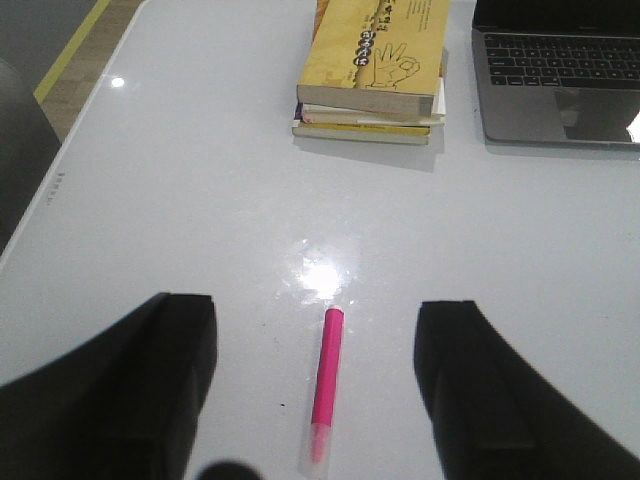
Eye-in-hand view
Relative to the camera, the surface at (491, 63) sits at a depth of 24.2in.
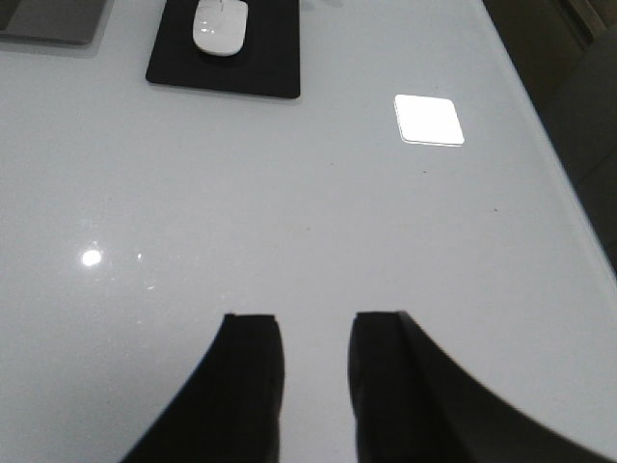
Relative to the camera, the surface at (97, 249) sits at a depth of 14.9in.
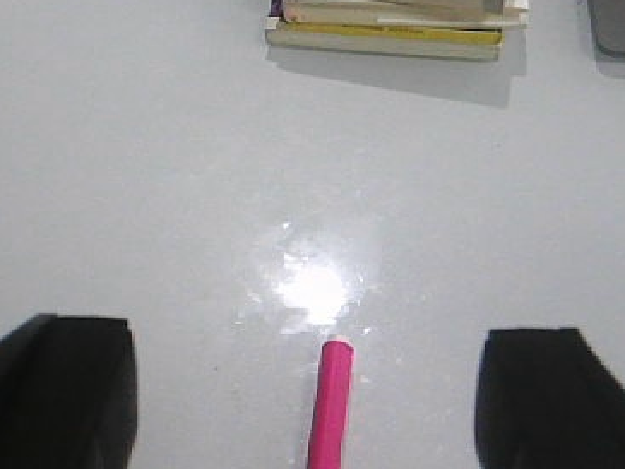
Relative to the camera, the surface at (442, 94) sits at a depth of 20.7in.
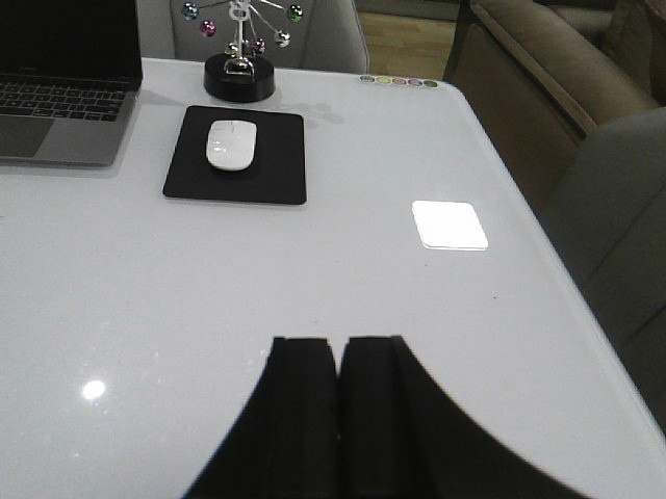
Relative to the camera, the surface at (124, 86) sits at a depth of 28.6in.
